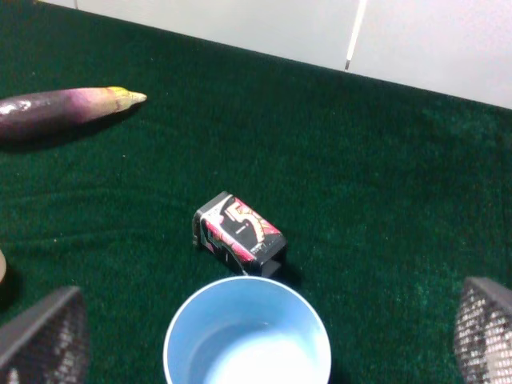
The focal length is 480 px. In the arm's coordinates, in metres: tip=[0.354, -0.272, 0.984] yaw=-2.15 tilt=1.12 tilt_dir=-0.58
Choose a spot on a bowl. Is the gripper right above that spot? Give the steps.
Bowl: at (200, 320)
Where the gripper would land: below the picture
Offset right in the picture: about -0.045 m
Offset up in the picture: about 0.112 m
Picture right, in the arm's axes = (cos(yaw), sin(yaw)) = (cos(-2.15), sin(-2.15)) = (-0.547, -0.837)
Picture up, in the arm's axes = (-sin(yaw), cos(yaw)) = (0.837, -0.547)
Move = offset right * picture right + offset up * picture up = -0.045 * (-0.547, -0.837) + 0.112 * (0.837, -0.547) = (0.118, -0.024) m
Target = tip + move = (0.354, -0.272) + (0.118, -0.024) = (0.472, -0.296) m
Distance to move = sqrt(0.118^2 + (-0.024)^2) = 0.120 m
Lined up (within 0.02 m)? 0.120 >= 0.02, so no
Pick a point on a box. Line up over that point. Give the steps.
Box: at (238, 234)
Where the gripper would land: below the picture
Offset right in the picture: about -0.019 m
Offset up in the picture: about 0.193 m
Picture right, in the arm's axes = (cos(yaw), sin(yaw)) = (cos(-2.15), sin(-2.15)) = (-0.547, -0.837)
Picture up, in the arm's axes = (-sin(yaw), cos(yaw)) = (0.837, -0.547)
Move = offset right * picture right + offset up * picture up = -0.019 * (-0.547, -0.837) + 0.193 * (0.837, -0.547) = (0.172, -0.090) m
Target = tip + move = (0.354, -0.272) + (0.172, -0.090) = (0.526, -0.362) m
Distance to move = sqrt(0.172^2 + (-0.090)^2) = 0.194 m
Already lined up (within 0.02 m)? 0.194 >= 0.02, so no
